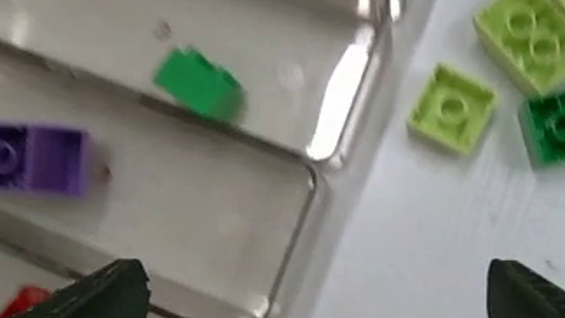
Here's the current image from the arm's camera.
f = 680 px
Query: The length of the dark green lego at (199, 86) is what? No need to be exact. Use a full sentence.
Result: The longest measurement of the dark green lego at (199, 86) is around 46 mm.
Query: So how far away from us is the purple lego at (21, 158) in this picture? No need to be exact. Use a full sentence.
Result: The range from the camera to the purple lego at (21, 158) is 310 mm.
